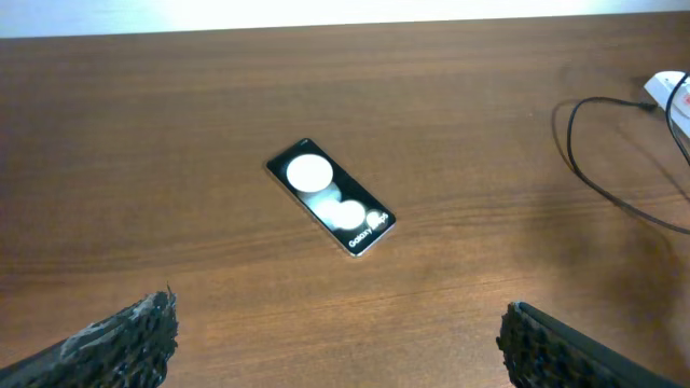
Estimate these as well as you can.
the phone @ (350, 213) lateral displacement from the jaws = right: 6 mm
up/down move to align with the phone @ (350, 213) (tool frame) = down: 126 mm
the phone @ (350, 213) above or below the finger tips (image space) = above
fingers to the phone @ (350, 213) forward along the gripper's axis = 284 mm
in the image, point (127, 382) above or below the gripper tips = below
